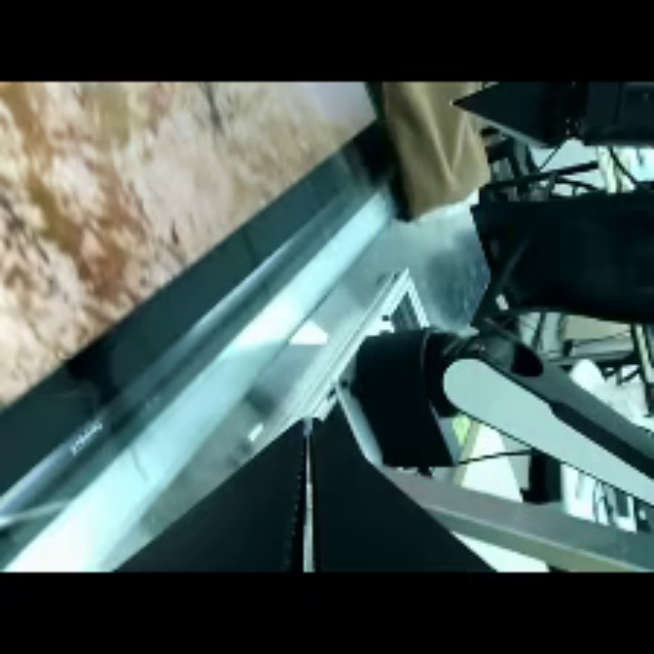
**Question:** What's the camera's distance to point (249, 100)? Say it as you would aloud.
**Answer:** Sixty-six centimetres.

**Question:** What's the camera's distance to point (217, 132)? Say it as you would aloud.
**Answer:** Sixty-one centimetres.

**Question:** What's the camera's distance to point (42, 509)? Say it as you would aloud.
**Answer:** Forty centimetres.

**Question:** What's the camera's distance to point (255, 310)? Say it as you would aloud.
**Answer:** Sixty-one centimetres.

